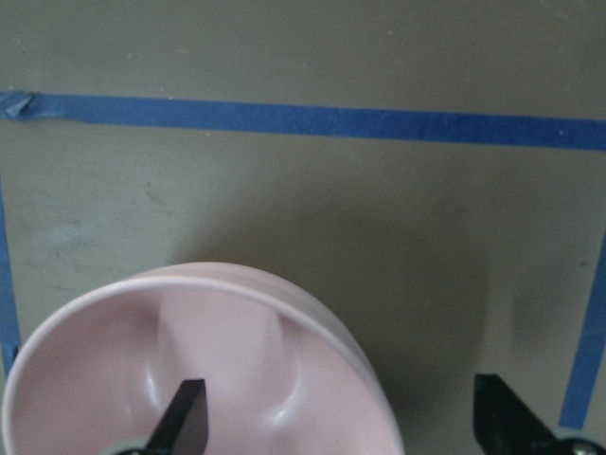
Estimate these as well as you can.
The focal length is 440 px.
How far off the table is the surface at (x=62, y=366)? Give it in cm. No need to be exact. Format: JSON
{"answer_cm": 4}
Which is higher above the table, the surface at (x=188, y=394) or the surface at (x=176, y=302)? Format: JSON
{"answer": "surface at (x=188, y=394)"}
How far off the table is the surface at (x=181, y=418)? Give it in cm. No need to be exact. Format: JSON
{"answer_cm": 6}
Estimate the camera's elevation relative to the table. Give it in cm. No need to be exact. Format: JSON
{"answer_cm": 16}
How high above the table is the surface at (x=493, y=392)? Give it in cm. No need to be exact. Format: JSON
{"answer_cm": 4}
